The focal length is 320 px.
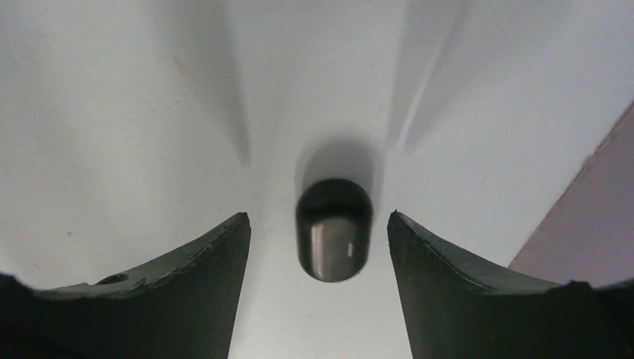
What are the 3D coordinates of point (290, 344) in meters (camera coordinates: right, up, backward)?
(-0.024, -0.137, -0.267)

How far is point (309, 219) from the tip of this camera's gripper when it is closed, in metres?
0.006

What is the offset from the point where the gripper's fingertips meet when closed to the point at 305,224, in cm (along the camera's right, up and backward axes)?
(-0.6, -0.4, -0.7)

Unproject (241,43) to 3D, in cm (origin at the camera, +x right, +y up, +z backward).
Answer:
(-3.0, 5.4, -12.5)

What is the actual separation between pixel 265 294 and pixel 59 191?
0.135 metres

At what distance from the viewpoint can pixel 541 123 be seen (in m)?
0.155

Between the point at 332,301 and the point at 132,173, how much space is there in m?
0.156

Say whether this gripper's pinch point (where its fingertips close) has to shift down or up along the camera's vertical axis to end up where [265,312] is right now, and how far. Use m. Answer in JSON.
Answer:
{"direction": "down", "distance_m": 0.080}

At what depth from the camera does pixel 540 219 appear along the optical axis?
194 mm

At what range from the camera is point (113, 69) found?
12.8 cm

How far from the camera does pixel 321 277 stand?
6.72 inches

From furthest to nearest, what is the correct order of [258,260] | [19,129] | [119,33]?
1. [258,260]
2. [19,129]
3. [119,33]

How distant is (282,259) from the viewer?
203mm

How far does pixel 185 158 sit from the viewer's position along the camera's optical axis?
0.155m

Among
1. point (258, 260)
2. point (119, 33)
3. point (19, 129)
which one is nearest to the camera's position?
point (119, 33)

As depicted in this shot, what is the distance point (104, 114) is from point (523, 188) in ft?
0.704

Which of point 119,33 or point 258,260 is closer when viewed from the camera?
point 119,33

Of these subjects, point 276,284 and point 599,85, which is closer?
point 599,85

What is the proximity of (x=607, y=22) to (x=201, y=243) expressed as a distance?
6.97 inches

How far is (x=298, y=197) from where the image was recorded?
6.82 inches

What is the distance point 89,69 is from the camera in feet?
0.419

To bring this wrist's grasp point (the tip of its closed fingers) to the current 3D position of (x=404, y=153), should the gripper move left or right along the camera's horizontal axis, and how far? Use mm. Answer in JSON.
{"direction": "right", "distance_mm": 43}

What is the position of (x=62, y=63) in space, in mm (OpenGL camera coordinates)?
(-102, 46, -126)

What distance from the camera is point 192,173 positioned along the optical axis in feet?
0.525

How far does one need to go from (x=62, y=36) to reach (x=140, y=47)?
2.8 centimetres
